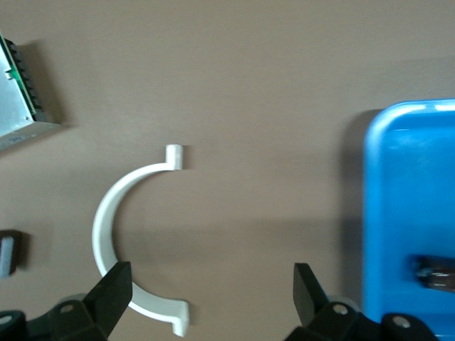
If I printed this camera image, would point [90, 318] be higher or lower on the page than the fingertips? Lower
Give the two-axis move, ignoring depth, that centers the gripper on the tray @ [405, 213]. Right: 18.8cm, up: 1.2cm
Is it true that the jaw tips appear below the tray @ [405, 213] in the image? Yes
